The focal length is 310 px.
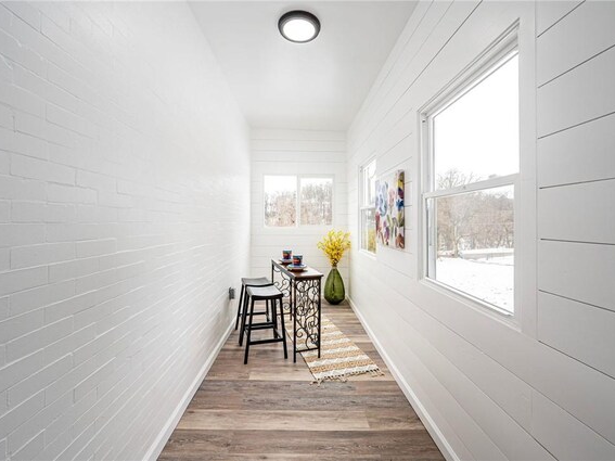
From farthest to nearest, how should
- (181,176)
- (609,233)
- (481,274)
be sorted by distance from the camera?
(181,176) > (481,274) > (609,233)

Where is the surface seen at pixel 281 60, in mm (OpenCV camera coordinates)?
(-239, -1540, 2795)

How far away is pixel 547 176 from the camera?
1036 millimetres

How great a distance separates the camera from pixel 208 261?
2.59 m

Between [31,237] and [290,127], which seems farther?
[290,127]

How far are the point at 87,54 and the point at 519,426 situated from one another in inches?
80.7

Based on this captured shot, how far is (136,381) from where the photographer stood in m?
1.42

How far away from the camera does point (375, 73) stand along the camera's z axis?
305cm

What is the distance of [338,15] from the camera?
2.20 metres

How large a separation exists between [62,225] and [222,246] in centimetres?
212

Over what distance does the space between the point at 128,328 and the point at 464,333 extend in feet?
5.09

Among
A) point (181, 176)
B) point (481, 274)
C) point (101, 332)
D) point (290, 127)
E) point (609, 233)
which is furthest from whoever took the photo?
point (290, 127)

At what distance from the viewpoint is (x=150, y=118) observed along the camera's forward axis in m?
1.55

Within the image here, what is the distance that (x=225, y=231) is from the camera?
10.4ft

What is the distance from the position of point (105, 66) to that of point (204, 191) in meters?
1.32

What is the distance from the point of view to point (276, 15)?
2188 millimetres

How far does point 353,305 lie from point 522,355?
3379 mm

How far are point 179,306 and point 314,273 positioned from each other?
1.37 metres

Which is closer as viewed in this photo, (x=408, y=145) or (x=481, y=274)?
(x=481, y=274)

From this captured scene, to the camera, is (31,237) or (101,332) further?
(101,332)

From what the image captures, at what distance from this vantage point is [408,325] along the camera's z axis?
7.37 ft

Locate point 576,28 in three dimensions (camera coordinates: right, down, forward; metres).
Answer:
(0.78, -0.59, 0.92)

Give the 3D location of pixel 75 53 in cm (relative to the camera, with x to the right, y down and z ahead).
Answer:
(-77, -58, 100)
